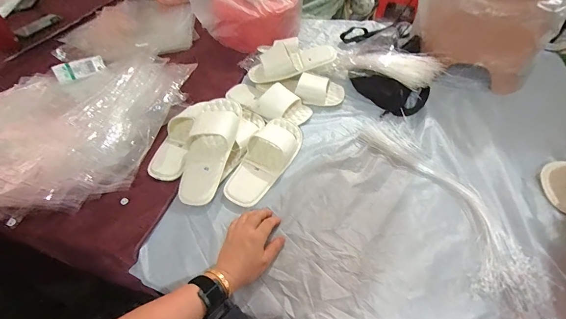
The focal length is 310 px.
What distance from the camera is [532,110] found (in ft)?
2.477

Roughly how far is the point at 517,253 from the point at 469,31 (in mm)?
504

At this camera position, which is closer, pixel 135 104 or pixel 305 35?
pixel 135 104

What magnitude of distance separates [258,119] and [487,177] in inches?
19.66

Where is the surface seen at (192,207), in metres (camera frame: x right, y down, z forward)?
(-0.175, 0.093, 0.596)

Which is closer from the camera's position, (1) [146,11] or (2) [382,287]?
(2) [382,287]

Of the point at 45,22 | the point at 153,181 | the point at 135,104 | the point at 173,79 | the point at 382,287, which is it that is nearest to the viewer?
the point at 382,287

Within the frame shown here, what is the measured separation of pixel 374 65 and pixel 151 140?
542mm

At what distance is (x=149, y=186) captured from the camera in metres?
0.631

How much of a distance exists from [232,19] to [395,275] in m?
0.801

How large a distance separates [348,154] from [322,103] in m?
0.174

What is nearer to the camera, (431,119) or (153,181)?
(153,181)

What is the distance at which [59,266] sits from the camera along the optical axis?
87.9 centimetres

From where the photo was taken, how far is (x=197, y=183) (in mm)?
614

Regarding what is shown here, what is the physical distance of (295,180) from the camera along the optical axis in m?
0.628

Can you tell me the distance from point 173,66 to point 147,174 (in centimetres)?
31.6

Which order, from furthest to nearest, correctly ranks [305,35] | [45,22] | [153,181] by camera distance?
[45,22] → [305,35] → [153,181]

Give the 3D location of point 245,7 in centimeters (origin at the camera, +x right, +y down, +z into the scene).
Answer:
(-10.9, -44.0, 89.2)

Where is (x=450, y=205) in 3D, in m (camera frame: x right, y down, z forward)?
(0.311, 0.085, 0.573)

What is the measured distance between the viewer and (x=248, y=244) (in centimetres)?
49.3

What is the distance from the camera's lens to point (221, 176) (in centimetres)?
62.4

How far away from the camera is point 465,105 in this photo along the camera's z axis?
0.737 m

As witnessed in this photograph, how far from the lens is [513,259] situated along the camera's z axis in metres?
0.491
